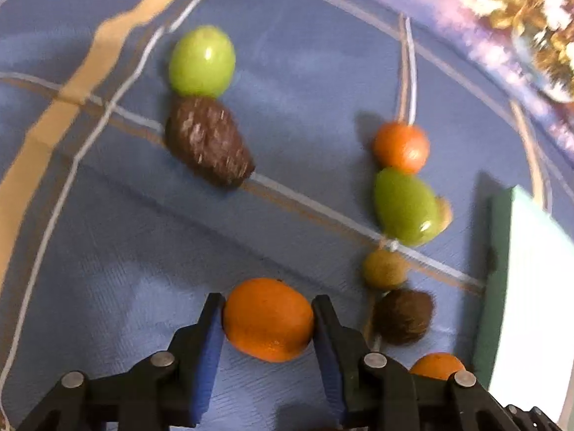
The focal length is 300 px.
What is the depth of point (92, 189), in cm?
14.7
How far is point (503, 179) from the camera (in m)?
0.23
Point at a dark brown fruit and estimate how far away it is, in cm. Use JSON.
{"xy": [203, 137], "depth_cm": 14.7}
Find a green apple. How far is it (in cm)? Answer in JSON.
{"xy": [203, 56], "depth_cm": 14.2}
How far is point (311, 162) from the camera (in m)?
0.18
